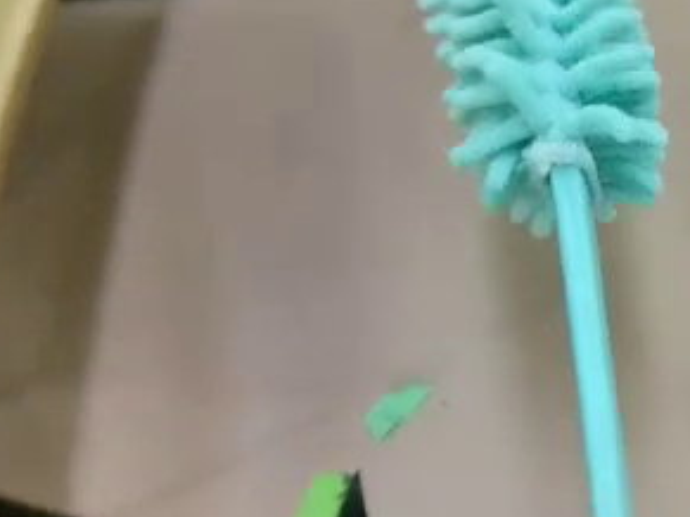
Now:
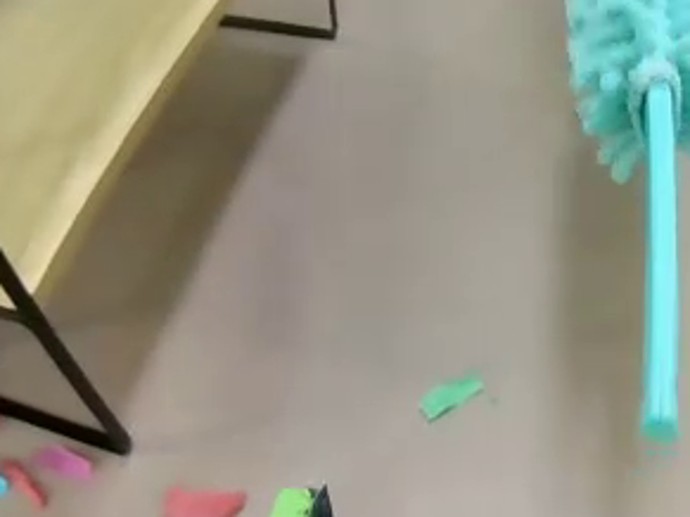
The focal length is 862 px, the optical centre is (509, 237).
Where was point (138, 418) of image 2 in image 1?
[84, 494]
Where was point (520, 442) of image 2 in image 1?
[480, 447]
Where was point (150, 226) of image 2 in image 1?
[43, 267]
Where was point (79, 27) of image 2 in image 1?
out of view
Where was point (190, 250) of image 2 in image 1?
[90, 287]
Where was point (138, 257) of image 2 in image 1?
[39, 307]
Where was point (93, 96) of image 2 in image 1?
out of view
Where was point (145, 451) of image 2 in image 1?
out of view
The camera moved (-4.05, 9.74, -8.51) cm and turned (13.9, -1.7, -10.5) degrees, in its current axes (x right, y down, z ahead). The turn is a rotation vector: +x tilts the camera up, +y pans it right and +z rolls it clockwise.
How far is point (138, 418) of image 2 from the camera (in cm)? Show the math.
In image 1: (84, 494)
Lens distortion: too large to triangulate
Depth by eye ≈ 50.5 cm
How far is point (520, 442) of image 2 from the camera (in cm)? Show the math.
In image 1: (480, 447)
Lens distortion: small
With the camera's turn undone = (480, 447) rotated by (-13.9, 1.7, 10.5) degrees = (442, 678)
Shift in y = 678 - 442 = 236 px
Pixels from centre = 678 - 237 = 441 px
Depth = (focal length * move down - pixels from centre * move ahead) / shift = (862 * 9.74 - 441 * (-8.51)) / 236 = (8395.88 - (-3752.91)) / 236 = 12148.79 / 236 = 51.5 cm
